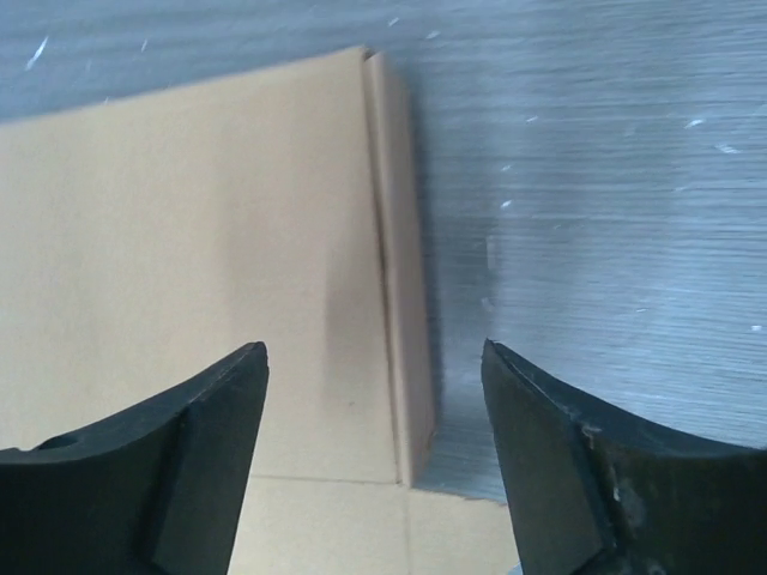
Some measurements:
- Are my finger tips less than 10 inches off from the cardboard at (x=185, y=224)? Answer in JSON.
- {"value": true}
